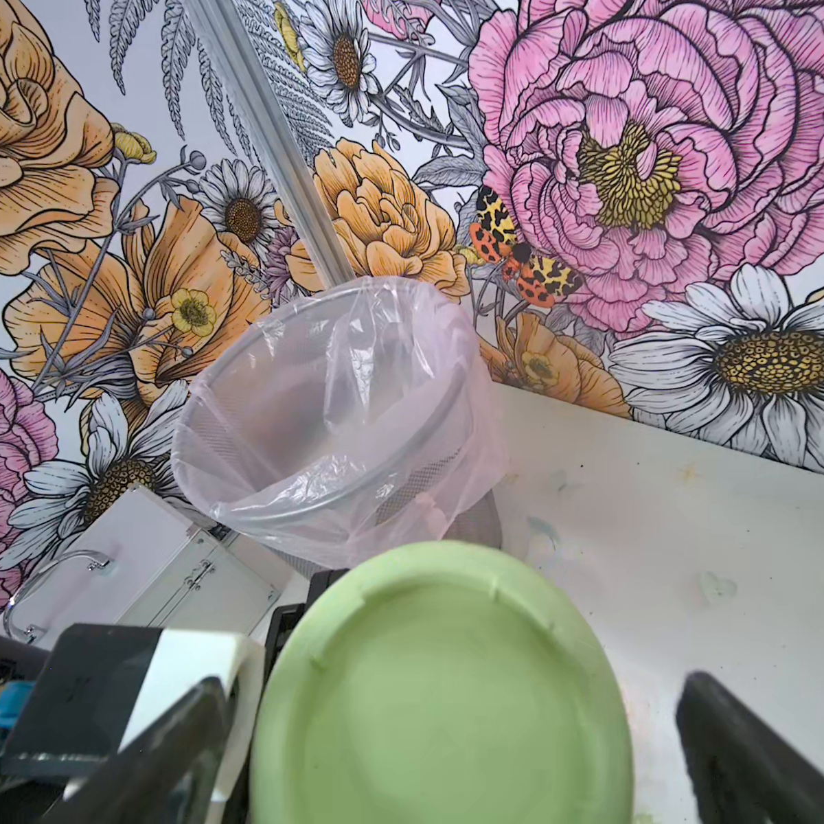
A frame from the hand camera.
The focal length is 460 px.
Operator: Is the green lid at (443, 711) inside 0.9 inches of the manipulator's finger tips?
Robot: yes
